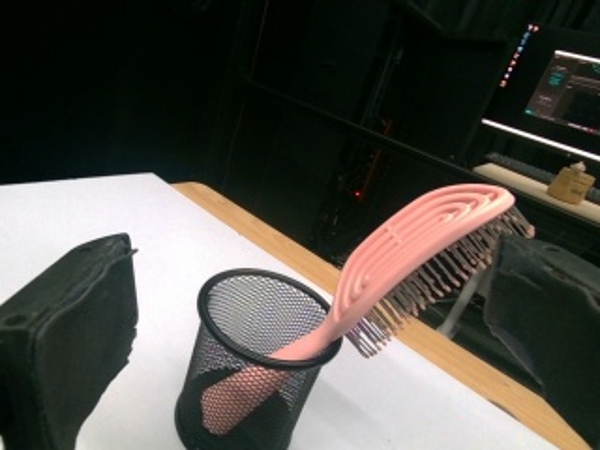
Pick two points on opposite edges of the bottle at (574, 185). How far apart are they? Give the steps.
Actual span ≈ 8.0 cm
Edge pixels: (560, 174), (585, 194)
Span in pixels = √((585 - 560)² + (194 - 174)²) = 32 px
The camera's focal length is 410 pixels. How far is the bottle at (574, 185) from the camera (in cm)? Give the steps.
Distance from the camera = focal length · actual span / span in pixels = 410 · 8.0 / 32 = 102.5 cm
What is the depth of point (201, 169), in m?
1.49
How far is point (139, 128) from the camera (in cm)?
132.2
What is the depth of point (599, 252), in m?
1.47
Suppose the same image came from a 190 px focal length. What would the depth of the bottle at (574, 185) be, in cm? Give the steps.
Distance from the camera = focal length · actual span / span in pixels = 190 · 8.0 / 32 = 47.5 cm
